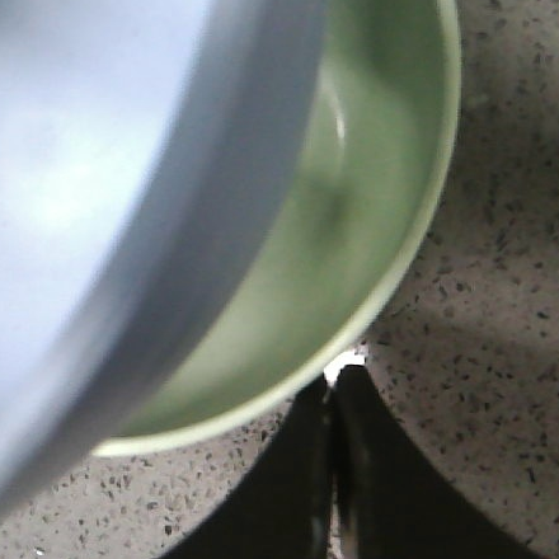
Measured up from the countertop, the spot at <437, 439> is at 0.0 cm.
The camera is 16.1 cm above the countertop.
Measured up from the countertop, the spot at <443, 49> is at 5.6 cm.
